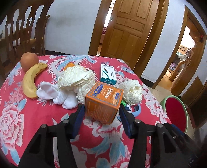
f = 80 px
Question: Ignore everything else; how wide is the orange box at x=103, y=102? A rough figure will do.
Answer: Approximately 2 in

